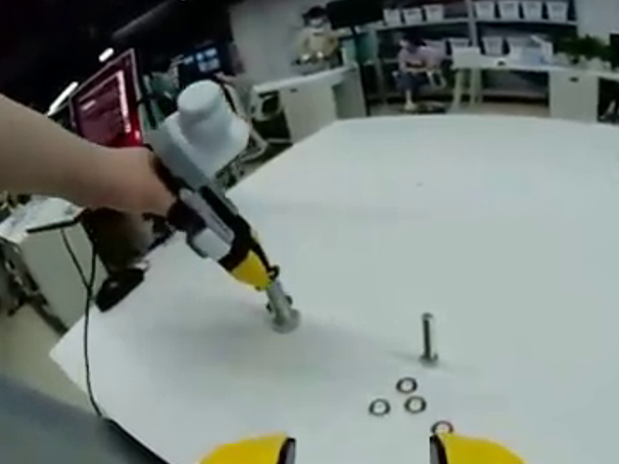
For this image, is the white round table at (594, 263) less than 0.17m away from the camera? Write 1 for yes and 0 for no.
0
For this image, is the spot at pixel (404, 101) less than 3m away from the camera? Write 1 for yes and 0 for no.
0
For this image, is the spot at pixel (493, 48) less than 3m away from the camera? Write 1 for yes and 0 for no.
0
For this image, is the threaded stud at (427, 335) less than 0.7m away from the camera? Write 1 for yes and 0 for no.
1
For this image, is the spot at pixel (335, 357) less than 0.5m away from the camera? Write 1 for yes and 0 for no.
1
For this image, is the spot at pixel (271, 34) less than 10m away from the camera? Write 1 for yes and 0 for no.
1
